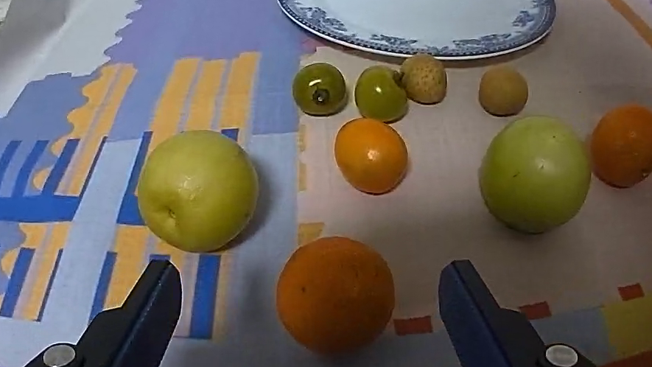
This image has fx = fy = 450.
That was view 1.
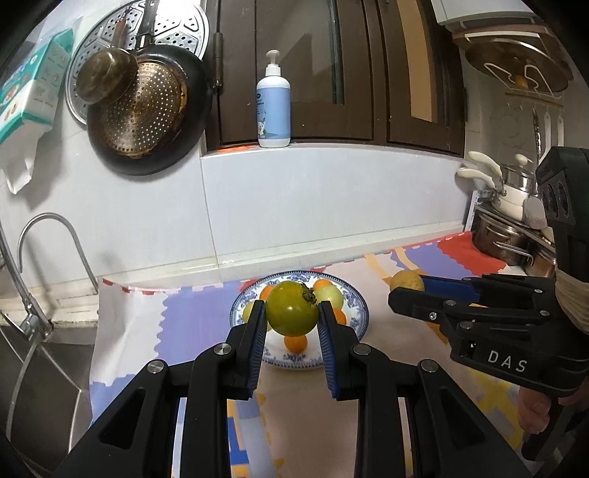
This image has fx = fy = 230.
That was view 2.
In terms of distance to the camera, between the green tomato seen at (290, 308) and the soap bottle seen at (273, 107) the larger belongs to the soap bottle.
